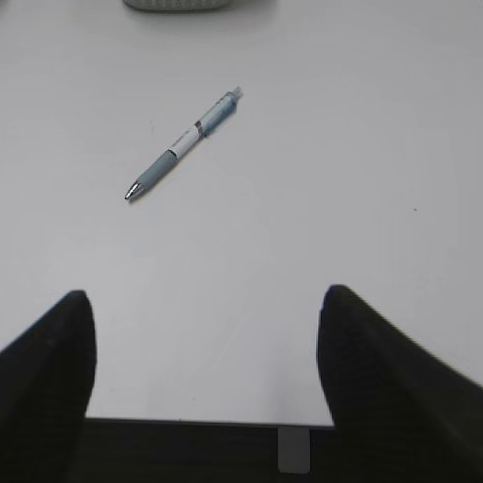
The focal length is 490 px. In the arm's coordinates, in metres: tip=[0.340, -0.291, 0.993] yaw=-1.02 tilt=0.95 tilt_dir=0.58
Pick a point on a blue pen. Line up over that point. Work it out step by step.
Blue pen: at (184, 144)
Spot straight below the gripper: (220, 439)
Offset right in the image ≈ -0.022 m
Offset up in the image ≈ 0.216 m
Image right, in the arm's axes = (cos(yaw), sin(yaw)) = (cos(-1.02), sin(-1.02)) = (0.523, -0.852)
Image up, in the arm's axes = (-sin(yaw), cos(yaw)) = (0.852, 0.523)
Move = offset right * image right + offset up * image up = -0.022 * (0.523, -0.852) + 0.216 * (0.852, 0.523) = (0.173, 0.132) m
Target = tip + move = (0.340, -0.291) + (0.173, 0.132) = (0.513, -0.159) m
Distance to move = sqrt(0.173^2 + 0.132^2) = 0.218 m
Lined up to begin with (within 0.02 m)? 0.218 >= 0.02, so no
